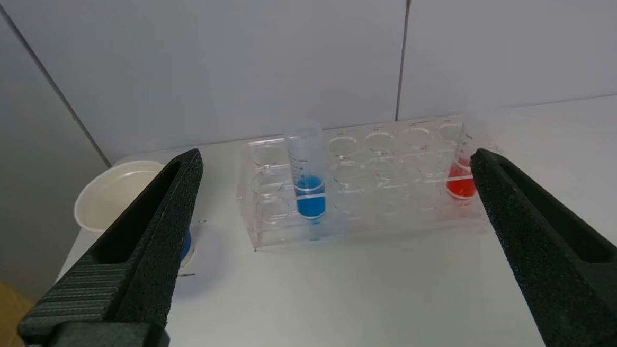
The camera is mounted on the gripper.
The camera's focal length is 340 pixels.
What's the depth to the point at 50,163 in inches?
20.2

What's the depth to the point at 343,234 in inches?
14.1

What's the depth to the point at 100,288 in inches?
2.6

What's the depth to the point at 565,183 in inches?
14.9

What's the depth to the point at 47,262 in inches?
28.6

